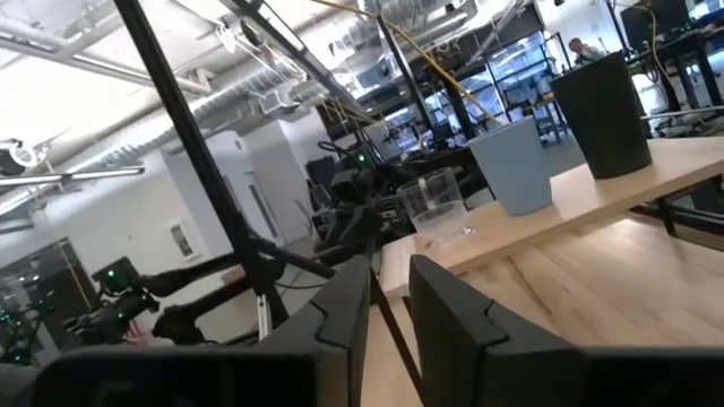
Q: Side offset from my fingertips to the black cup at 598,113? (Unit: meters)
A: Just about 0.256 m right.
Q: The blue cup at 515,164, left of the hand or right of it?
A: The blue cup at 515,164? right.
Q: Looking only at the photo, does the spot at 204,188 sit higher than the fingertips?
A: Yes.
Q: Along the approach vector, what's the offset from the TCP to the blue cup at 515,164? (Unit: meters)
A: It's 0.309 m.
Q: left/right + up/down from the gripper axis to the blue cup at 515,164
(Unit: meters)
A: Move 0.165 m right and 0.047 m down.
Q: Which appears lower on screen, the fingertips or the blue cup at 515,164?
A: In the image, the fingertips appear lower than the blue cup at 515,164.
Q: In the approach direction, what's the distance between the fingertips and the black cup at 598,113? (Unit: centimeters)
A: Something like 32.1 cm.
